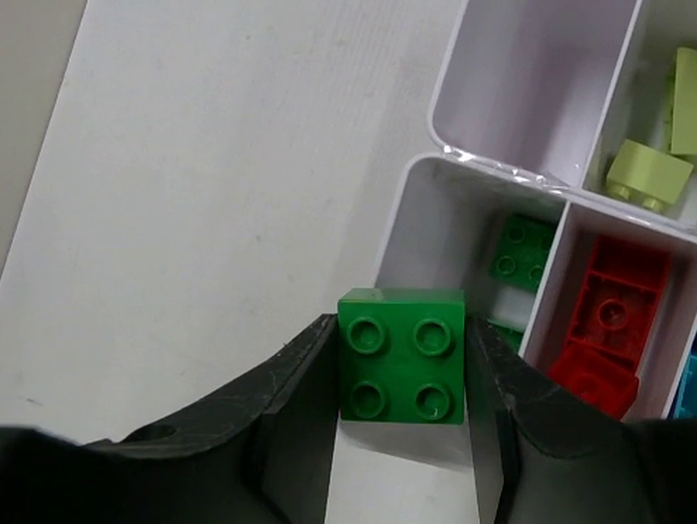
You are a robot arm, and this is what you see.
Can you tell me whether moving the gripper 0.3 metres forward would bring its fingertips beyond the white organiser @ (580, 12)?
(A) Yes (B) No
(A) Yes
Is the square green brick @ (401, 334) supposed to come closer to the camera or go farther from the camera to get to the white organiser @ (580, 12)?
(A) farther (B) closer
(A) farther
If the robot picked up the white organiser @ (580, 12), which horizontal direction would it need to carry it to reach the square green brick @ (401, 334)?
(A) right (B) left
(B) left
